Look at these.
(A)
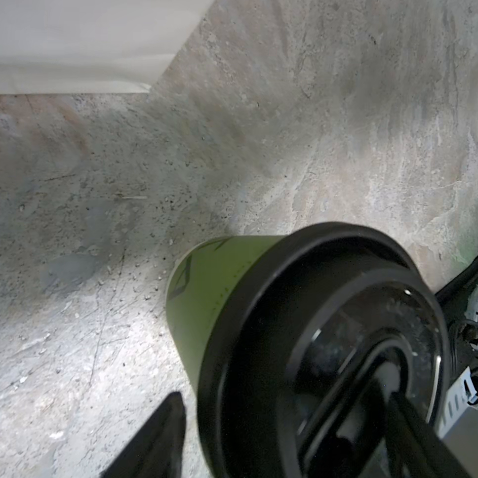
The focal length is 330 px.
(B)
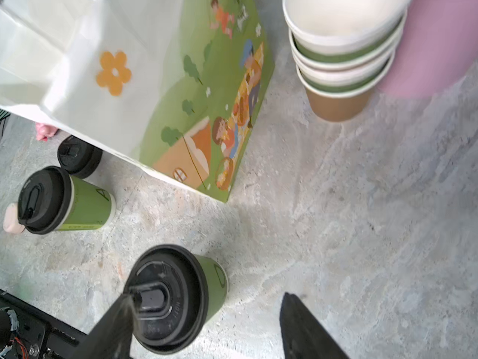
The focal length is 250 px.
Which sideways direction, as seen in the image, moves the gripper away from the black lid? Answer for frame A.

Left

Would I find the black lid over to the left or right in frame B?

Left

